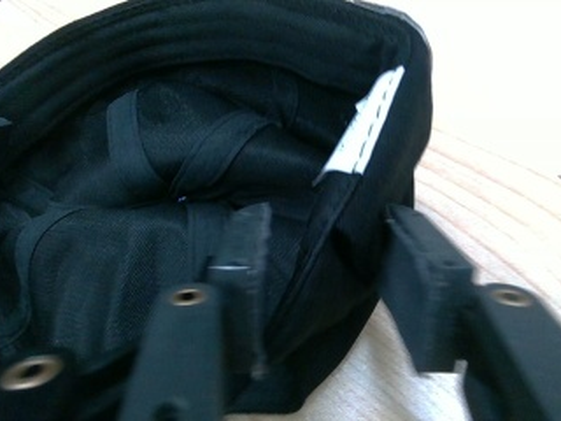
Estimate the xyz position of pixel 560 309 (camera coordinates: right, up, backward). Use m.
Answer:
(0.091, -0.032, -0.121)

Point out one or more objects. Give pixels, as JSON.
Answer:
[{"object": "white label", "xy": [363, 132]}]

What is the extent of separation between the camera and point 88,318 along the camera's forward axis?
4.68 inches

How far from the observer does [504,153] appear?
156 mm

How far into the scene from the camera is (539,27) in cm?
19.6

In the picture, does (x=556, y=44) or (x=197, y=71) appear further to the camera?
(x=556, y=44)

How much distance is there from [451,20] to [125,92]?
17.8 cm

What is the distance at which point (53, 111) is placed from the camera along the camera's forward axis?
16.9 centimetres

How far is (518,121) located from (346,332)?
0.409 feet

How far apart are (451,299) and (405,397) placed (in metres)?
0.060

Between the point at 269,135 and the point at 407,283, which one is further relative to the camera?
the point at 269,135

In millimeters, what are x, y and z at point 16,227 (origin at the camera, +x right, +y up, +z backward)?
(-113, -7, -165)

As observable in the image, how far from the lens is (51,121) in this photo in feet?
0.561

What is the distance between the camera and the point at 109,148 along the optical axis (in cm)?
15.8

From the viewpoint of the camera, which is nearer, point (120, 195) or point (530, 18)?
point (120, 195)

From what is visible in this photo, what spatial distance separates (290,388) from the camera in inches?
3.77

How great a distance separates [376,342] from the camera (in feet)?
0.395

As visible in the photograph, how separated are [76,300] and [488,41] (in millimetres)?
224
